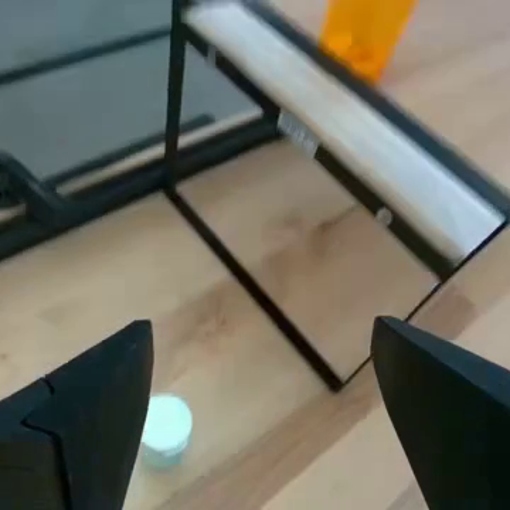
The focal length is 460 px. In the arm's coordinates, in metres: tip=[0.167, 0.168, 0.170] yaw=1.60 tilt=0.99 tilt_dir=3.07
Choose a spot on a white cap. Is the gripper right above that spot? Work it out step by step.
White cap: at (169, 418)
Where the gripper would land: (192, 485)
Offset right in the picture ≈ -0.018 m
Offset up in the picture ≈ 0.017 m
Picture right, in the arm's axes = (cos(yaw), sin(yaw)) = (cos(1.60), sin(1.60)) = (-0.029, 1.000)
Picture up, in the arm's axes = (-sin(yaw), cos(yaw)) = (-1.000, -0.029)
Move = offset right × picture right + offset up × picture up = -0.018 × (-0.029, 1.000) + 0.017 × (-1.000, -0.029) = (-0.016, -0.018) m
Target = tip + move = (0.167, 0.168) + (-0.016, -0.018) = (0.151, 0.150) m
Length of the move = √((-0.016)² + (-0.018)²) = 0.024 m
Lined up (within 0.02 m)? 0.024 ≥ 0.02, so no
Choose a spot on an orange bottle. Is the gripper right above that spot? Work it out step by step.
Orange bottle: at (361, 43)
Where the gripper would land: (192, 485)
Offset right in the picture ≈ 0.063 m
Offset up in the picture ≈ 0.171 m
Picture right, in the arm's axes = (cos(yaw), sin(yaw)) = (cos(1.60), sin(1.60)) = (-0.029, 1.000)
Picture up, in the arm's axes = (-sin(yaw), cos(yaw)) = (-1.000, -0.029)
Move = offset right × picture right + offset up × picture up = 0.063 × (-0.029, 1.000) + 0.171 × (-1.000, -0.029) = (-0.173, 0.058) m
Target = tip + move = (0.167, 0.168) + (-0.173, 0.058) = (-0.006, 0.226) m
Length of the move = √((-0.173)² + 0.058²) = 0.182 m
Lined up (within 0.02 m)? 0.182 ≥ 0.02, so no
